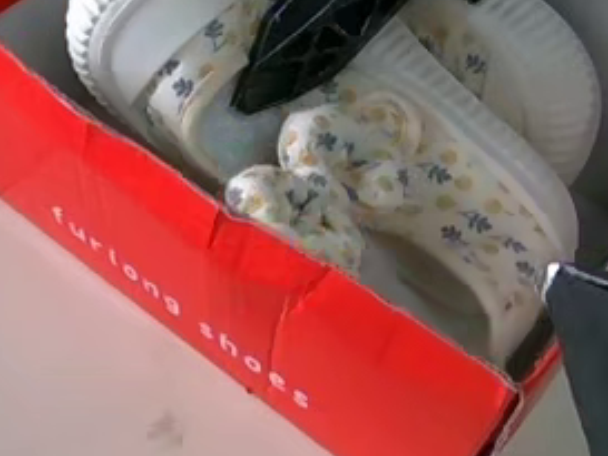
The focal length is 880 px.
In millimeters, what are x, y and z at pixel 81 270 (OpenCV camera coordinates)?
(-74, 14, 286)

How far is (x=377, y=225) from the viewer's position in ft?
0.84

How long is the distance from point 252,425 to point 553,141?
0.12 meters

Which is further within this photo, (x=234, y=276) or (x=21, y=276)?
(x=21, y=276)

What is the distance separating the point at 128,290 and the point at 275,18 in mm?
96

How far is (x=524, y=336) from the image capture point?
256 millimetres

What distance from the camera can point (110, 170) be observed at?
23.9cm

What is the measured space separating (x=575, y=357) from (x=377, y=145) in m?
0.15

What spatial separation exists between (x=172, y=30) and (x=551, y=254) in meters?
0.12

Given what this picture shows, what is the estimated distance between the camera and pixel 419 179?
0.837 ft

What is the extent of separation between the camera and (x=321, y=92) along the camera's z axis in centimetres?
25.7

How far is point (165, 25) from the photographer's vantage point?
0.25m

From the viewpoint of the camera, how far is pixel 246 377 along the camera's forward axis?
261 millimetres

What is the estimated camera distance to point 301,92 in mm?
254

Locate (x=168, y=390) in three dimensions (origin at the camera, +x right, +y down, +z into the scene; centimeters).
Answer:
(-4.1, 4.9, 26.0)

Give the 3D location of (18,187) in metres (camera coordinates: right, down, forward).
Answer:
(-0.095, -0.013, 0.284)

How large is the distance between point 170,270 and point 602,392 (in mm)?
170

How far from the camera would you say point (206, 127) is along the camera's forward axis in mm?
251

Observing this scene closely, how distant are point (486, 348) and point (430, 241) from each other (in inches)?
1.31
